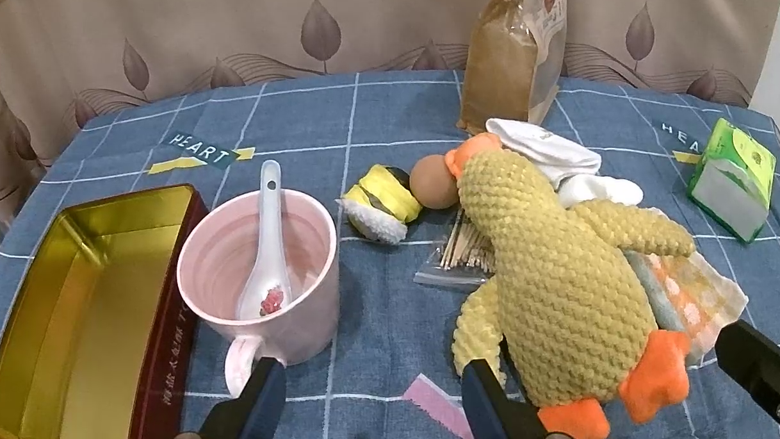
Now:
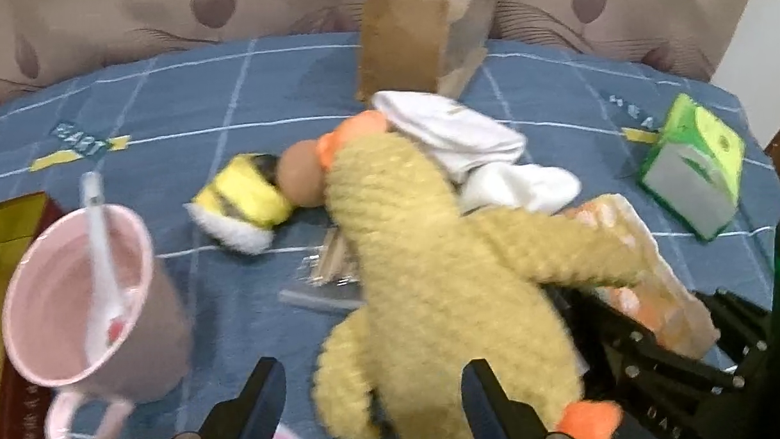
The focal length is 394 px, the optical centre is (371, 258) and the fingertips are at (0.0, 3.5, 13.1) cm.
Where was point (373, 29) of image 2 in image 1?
[475, 69]
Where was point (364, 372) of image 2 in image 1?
[494, 327]
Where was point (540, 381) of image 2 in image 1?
[631, 313]
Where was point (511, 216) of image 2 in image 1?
[601, 205]
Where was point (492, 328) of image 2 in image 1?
[596, 276]
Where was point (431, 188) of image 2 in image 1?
[542, 188]
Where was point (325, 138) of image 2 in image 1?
[451, 152]
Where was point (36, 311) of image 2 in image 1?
[203, 274]
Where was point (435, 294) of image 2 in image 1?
[556, 255]
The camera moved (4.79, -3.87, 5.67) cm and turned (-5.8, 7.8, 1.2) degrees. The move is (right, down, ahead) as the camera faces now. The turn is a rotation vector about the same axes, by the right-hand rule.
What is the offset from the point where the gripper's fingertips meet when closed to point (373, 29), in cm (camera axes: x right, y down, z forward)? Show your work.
Same point in image 1: (475, 69)
Lens distortion: too large to triangulate
Depth ≈ 26.5 cm
Right of the camera ≈ 0.1 cm
Down from the camera ≈ -17.6 cm
Offset = (right, down, depth) − fingertips = (0.1, -17.6, 26.5) − (0.0, 3.5, 13.1) = (0.1, -21.1, 13.4) cm
Would the fingertips close on that exact spot? no
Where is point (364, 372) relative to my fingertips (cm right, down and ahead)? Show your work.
Same point in image 1: (494, 327)
Lens distortion: small
With the camera's turn undone = (494, 327) rotated by (5.8, -7.8, -1.2) degrees = (437, 283)
Parallax in y = 283 − 372 = -89 px
Pixels from centre = 283 − 258 = 25 px
Depth = (focal length × move down − pixels from centre × move ahead) / parallax = (394 × (-3.87) − 25 × 5.67) / (-89) = (-1524.78 − 141.75) / (-89) = -1666.53 / (-89) = 18.7 cm
Right of the camera = (x − centre x) × depth / focal length = (364 − 371) × 18.7 / 394 = -0.3 cm
Down from the camera = (y − centre y) × depth / focal length = (372 − 258) × 18.7 / 394 = 5.4 cm
Offset = (right, down, depth) − fingertips = (-0.3, 5.4, 18.7) − (0.0, 3.5, 13.1) = (-0.3, 1.9, 5.6) cm
Would the fingertips close on that exact spot? no
